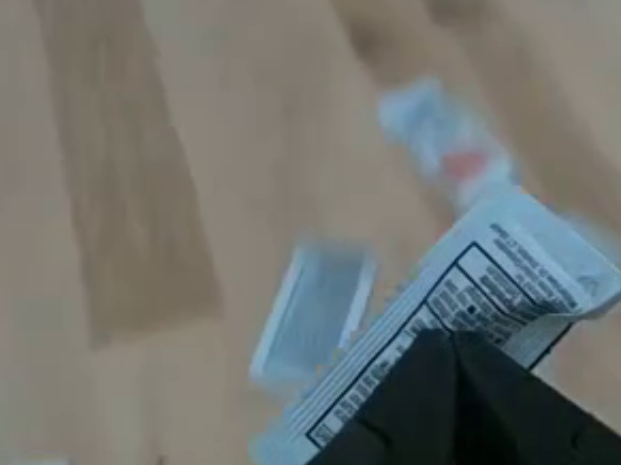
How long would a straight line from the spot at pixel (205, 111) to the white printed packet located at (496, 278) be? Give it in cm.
22.5 centimeters

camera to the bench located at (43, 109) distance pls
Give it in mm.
308 millimeters

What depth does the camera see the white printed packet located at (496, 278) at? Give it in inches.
3.9 inches

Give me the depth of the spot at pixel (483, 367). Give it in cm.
8.8 centimeters

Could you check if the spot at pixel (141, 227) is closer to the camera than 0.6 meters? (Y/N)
Y

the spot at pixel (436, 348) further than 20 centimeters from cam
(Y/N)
N

